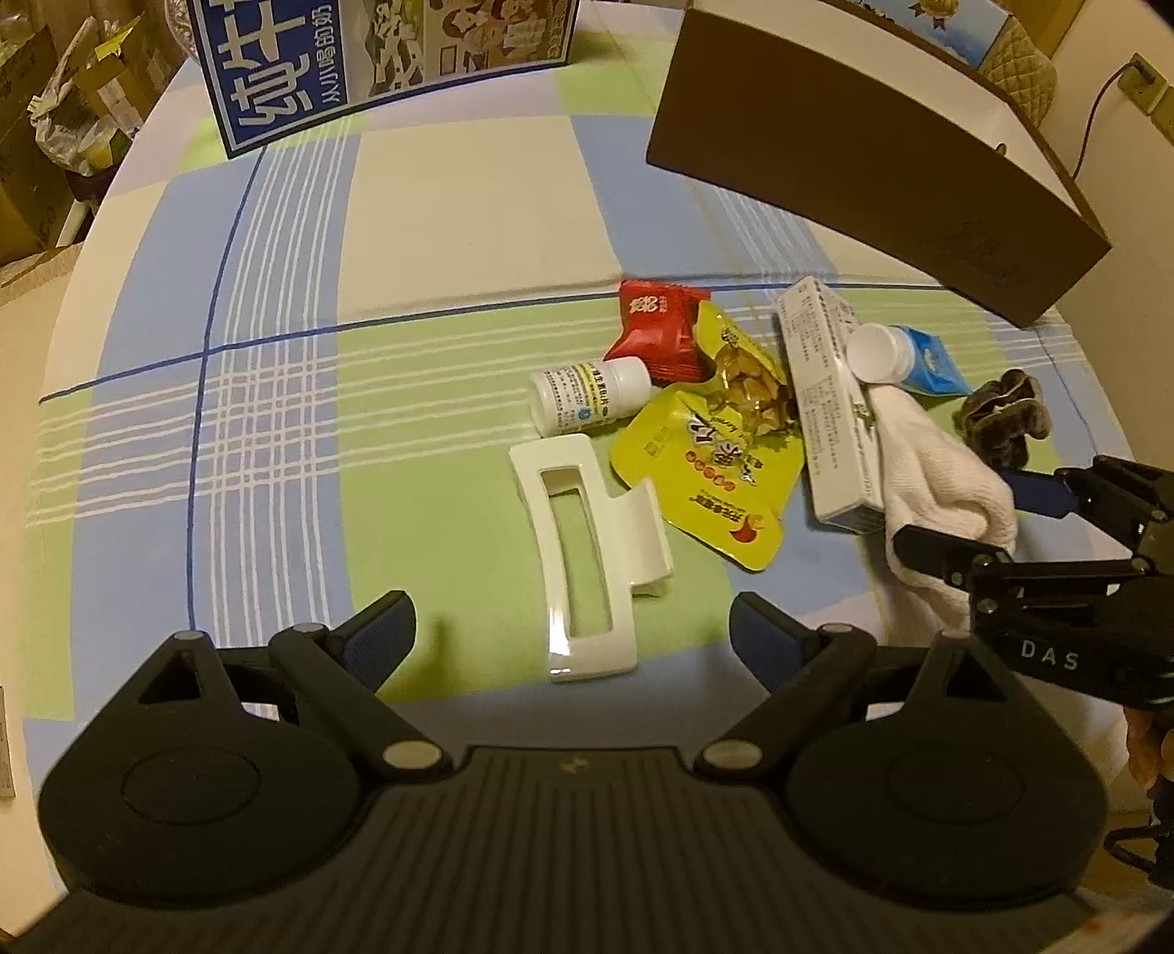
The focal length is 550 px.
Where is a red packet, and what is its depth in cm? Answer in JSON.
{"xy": [657, 331], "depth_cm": 23.9}
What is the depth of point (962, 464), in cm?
18.0
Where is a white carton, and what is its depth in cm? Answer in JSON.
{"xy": [830, 412], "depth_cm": 22.5}
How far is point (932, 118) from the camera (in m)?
0.218
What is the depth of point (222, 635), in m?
0.176
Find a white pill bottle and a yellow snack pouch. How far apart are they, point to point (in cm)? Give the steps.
White pill bottle: at (588, 393), depth ≈ 21.6 cm
Yellow snack pouch: at (705, 470), depth ≈ 23.1 cm
Difference across the image ≈ 5.9 cm
Depth difference = 23.1 - 21.6 = 1.5 cm
Total distance = √(difference across the image² + depth difference²) = √(5.9² + 1.5²) = 6.1 cm
